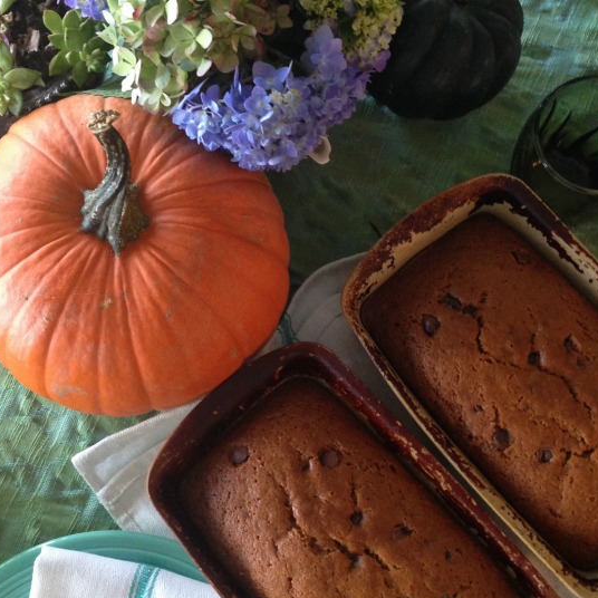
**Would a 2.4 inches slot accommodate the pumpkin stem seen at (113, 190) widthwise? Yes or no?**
Yes

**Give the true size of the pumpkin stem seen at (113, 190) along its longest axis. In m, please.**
0.088 metres

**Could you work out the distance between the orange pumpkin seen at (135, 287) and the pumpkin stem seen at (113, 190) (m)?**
0.063 metres

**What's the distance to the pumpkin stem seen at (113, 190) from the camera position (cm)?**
71.7 centimetres

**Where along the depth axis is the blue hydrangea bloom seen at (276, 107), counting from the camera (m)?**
0.683 metres

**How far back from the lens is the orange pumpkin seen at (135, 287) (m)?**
0.741 metres

